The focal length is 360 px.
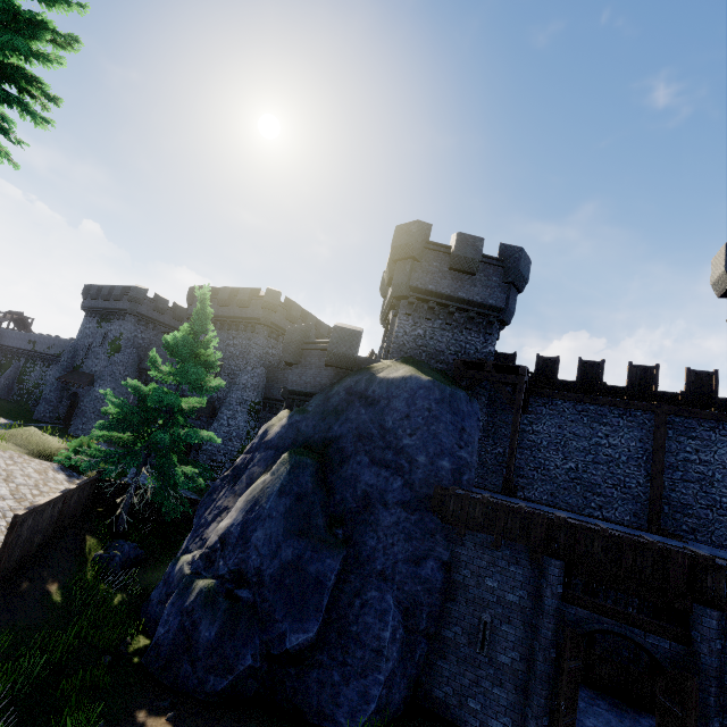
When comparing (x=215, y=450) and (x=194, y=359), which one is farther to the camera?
(x=215, y=450)

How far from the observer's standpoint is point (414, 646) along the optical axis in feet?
33.1

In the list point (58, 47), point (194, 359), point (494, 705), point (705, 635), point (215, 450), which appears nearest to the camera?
point (705, 635)

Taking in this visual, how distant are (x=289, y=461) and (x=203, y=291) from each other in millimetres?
9522

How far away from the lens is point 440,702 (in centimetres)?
994

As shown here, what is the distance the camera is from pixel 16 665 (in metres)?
8.13

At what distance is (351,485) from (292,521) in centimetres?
217

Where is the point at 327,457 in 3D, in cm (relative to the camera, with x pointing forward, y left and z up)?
(1284, 126, -331)

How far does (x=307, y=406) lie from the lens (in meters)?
15.4

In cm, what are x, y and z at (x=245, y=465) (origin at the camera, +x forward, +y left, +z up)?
(1416, 458, -396)

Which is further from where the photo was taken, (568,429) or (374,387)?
(568,429)

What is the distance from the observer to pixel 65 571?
36.6 ft

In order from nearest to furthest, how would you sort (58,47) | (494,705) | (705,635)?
(705,635)
(494,705)
(58,47)

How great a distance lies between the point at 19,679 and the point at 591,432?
64.4 ft

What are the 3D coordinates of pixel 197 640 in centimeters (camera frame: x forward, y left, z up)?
(923, 423, -703)

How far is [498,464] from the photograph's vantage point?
17.3m

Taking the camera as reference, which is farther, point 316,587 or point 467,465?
point 467,465

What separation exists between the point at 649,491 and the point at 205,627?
54.5 feet

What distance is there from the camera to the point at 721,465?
14.0 metres

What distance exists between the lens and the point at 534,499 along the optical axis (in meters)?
16.3

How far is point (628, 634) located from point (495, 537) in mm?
3394

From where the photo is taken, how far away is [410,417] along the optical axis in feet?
42.4

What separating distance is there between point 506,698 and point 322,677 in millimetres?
4780
